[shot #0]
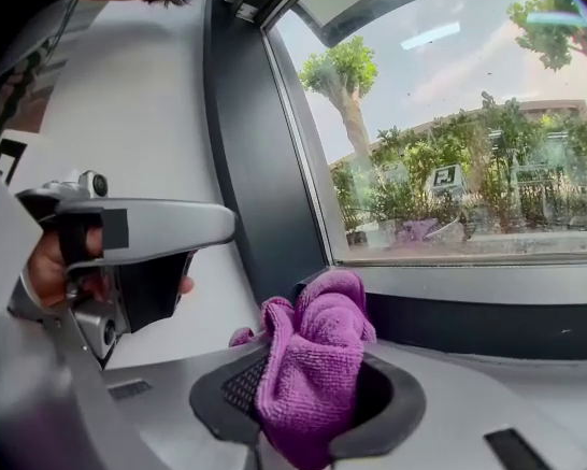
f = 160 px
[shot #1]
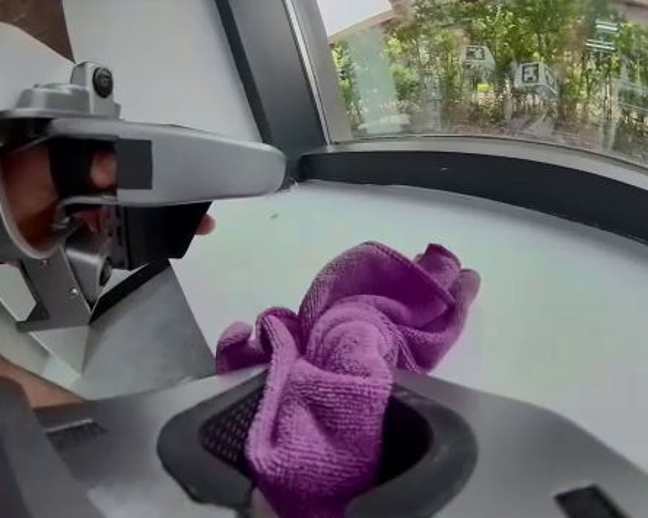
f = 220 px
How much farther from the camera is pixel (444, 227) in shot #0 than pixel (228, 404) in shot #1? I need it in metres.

0.073 metres

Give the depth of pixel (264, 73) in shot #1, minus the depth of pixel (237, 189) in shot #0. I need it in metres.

0.116 metres

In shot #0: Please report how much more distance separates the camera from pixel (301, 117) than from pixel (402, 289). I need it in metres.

0.136 metres

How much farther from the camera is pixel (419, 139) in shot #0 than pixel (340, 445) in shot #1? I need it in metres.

0.074 metres

